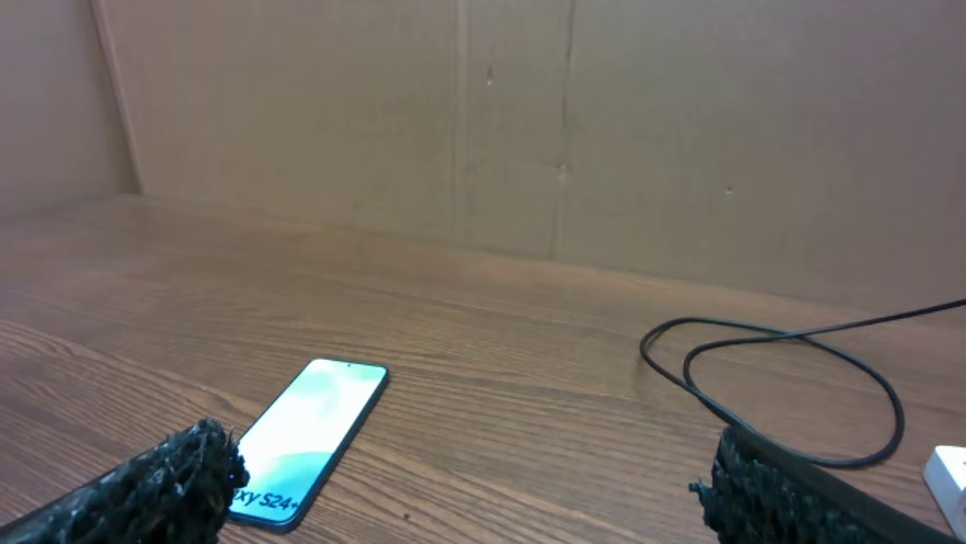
Give the lateral move that would center the gripper on the phone near (x=293, y=445).
[A] 13.1 centimetres to the left
[B] 13.1 centimetres to the right
[A]

